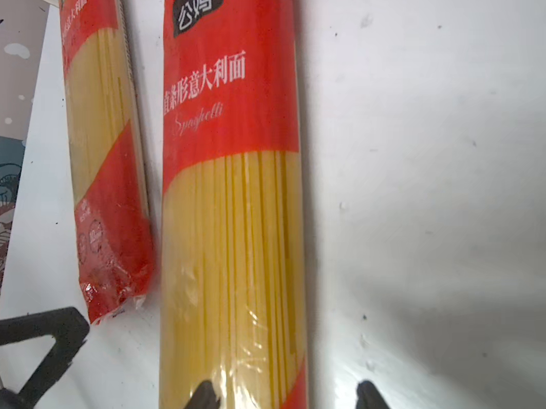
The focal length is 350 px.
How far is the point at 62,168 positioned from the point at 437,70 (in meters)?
0.363

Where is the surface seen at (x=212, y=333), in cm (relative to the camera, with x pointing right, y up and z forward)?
(-2.4, -4.9, 14.3)

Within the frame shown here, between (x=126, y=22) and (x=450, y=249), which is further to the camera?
(x=126, y=22)

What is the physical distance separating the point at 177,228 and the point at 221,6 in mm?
95

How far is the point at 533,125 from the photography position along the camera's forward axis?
0.316ft

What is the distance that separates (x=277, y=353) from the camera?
0.431ft

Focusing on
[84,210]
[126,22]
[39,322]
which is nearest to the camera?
[39,322]

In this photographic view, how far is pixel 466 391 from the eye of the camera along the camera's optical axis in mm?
104

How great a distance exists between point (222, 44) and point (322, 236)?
0.088m

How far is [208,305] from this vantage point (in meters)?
0.145

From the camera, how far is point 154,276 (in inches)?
8.82

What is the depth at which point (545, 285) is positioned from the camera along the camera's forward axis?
9.2 centimetres

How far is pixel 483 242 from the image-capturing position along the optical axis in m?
0.103

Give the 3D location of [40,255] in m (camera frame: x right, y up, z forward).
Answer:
(-0.247, -0.051, 0.381)

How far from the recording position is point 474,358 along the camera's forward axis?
103 millimetres

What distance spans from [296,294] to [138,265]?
4.61 inches

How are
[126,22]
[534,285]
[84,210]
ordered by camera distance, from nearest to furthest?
[534,285] < [84,210] < [126,22]

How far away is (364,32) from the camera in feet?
0.440

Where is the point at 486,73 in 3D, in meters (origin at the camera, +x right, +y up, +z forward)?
(0.067, 0.039, 0.105)

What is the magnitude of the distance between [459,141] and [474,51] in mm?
27

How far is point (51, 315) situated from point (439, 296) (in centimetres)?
17.4

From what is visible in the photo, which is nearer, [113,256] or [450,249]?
[450,249]

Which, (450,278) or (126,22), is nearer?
(450,278)
